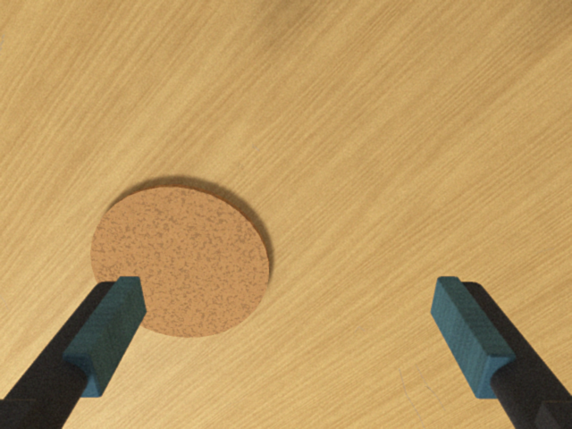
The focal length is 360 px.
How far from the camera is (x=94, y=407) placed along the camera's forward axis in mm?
233

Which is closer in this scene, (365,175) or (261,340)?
(365,175)

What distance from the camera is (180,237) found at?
177 mm

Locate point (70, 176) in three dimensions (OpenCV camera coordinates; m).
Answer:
(-0.100, -0.018, 0.168)

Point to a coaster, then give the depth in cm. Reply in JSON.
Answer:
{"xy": [184, 258], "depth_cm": 18.3}

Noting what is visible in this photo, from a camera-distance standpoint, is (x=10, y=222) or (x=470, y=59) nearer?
(x=470, y=59)

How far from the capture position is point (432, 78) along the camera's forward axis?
0.499 feet

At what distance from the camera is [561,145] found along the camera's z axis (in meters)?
0.16

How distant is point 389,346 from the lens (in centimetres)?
21.3

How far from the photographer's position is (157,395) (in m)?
0.23

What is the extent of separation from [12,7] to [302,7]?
0.367ft

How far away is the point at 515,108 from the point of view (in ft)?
0.52

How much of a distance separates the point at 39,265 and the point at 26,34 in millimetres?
110

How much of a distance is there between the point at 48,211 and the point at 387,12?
0.18 meters

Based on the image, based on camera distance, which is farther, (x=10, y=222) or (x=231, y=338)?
(x=231, y=338)

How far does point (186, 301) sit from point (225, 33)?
0.13 meters

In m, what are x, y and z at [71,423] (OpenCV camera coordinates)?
(-0.141, 0.137, 0.238)

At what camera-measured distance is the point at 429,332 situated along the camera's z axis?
0.21 metres
